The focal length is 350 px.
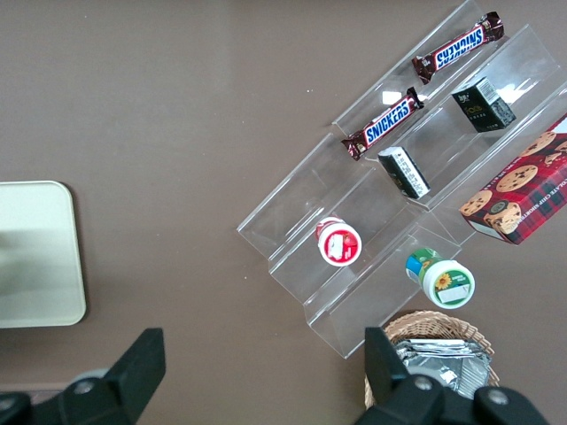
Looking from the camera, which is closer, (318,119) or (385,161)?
(385,161)

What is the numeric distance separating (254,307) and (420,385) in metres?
0.556

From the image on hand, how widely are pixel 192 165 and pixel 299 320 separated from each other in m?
0.334

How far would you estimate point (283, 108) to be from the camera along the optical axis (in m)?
0.586

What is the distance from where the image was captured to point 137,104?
1.902 feet

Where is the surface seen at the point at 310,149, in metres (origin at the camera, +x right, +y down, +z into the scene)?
(0.036, -0.103, 0.595)

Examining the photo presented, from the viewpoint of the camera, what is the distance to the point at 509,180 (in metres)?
0.389

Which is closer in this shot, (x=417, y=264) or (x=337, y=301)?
(x=417, y=264)

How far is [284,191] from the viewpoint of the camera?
0.599 metres

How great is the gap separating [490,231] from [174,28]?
540 millimetres

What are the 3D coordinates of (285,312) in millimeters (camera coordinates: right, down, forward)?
(-6, 187, 635)

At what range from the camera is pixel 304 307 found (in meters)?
0.623

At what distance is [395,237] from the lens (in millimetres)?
548

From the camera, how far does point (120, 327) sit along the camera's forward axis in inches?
24.82

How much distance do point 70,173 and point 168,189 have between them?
0.162 meters

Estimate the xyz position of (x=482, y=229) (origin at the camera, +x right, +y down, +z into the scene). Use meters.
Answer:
(0.217, 0.022, 0.397)

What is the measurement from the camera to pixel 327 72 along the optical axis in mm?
581

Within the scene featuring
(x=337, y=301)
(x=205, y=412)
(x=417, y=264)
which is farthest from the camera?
(x=205, y=412)

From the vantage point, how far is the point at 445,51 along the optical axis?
1.662 ft

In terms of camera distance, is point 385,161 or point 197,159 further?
point 197,159

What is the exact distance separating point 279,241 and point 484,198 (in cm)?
32.3

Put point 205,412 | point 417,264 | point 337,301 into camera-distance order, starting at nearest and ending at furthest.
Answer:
point 417,264, point 337,301, point 205,412

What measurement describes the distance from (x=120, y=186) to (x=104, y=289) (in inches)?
7.32
